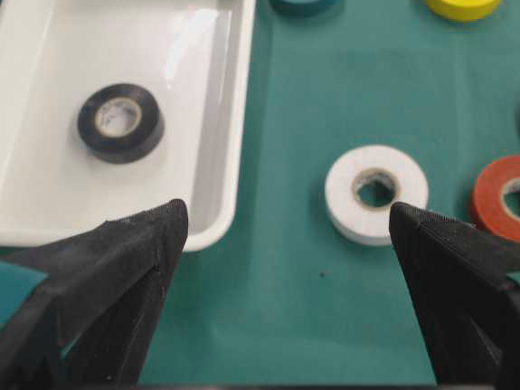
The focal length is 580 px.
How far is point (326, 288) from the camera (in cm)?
42.5
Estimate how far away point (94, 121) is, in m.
0.47
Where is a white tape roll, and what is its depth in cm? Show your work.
Pixel: (360, 222)
Edges: (337, 229), (407, 156)
Size in pixels = sqrt((407 - 337)**2 + (229 - 156)**2) = 101 px
Physical size ~ 7.9 cm
Distance = focal length * physical size / size in pixels = 580 * 7.9 / 101 = 45.4 cm
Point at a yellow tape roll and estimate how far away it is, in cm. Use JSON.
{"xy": [471, 2], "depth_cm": 51.0}
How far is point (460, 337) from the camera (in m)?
0.13
